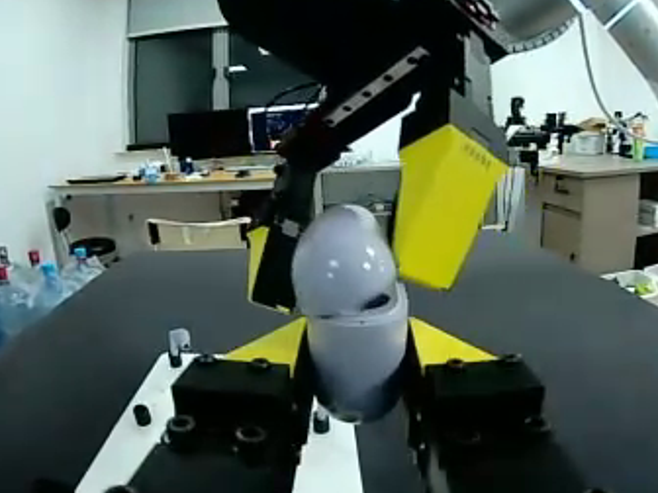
Question: How far away does the surface at [247, 94] sit from the point where this was shot? No need to be exact.
Answer: 3.0 m.

Question: please estimate depth for the surface at [47, 296]
No need to be exact.
Answer: 1.4 m.

Question: is the surface at [594, 53] closer than 2 m to the camera
Answer: No.

Question: How far back from the lens is the surface at [63, 237]? No need to be exact.
Answer: 2.2 m.

